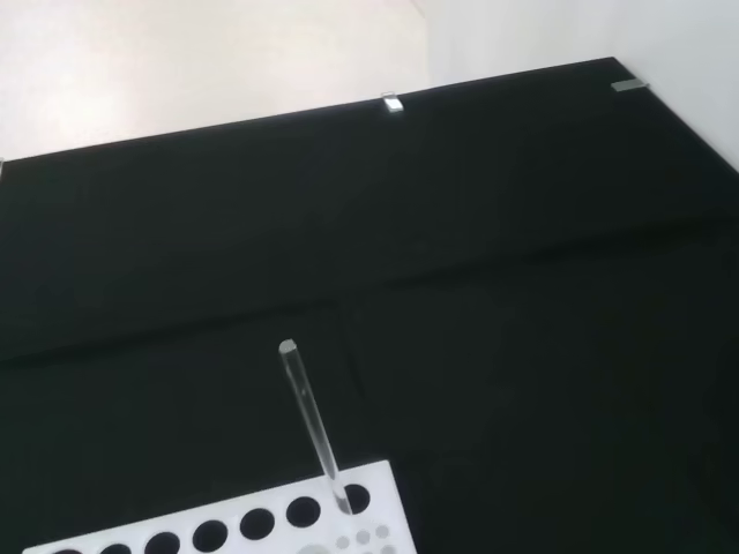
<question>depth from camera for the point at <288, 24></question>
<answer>104.1 in or so.</answer>
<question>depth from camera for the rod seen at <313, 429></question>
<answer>14.7 in or so.</answer>
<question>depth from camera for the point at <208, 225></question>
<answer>29.6 in or so.</answer>
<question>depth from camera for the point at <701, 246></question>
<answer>27.8 in or so.</answer>
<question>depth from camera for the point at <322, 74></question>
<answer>94.0 in or so.</answer>
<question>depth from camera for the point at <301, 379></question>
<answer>13.4 in or so.</answer>
